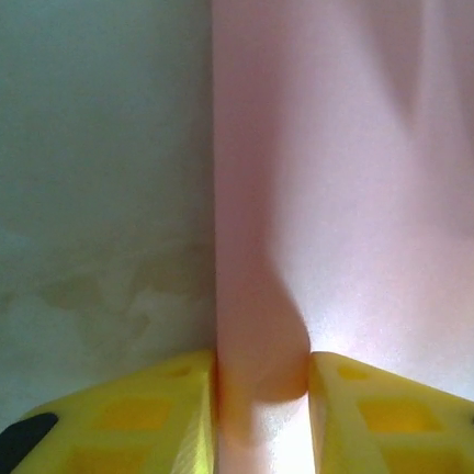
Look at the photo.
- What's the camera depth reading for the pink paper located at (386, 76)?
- Roughly 0.087 meters.
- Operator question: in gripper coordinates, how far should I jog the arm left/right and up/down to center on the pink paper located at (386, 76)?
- 0.024 meters right, then 0.059 meters up.
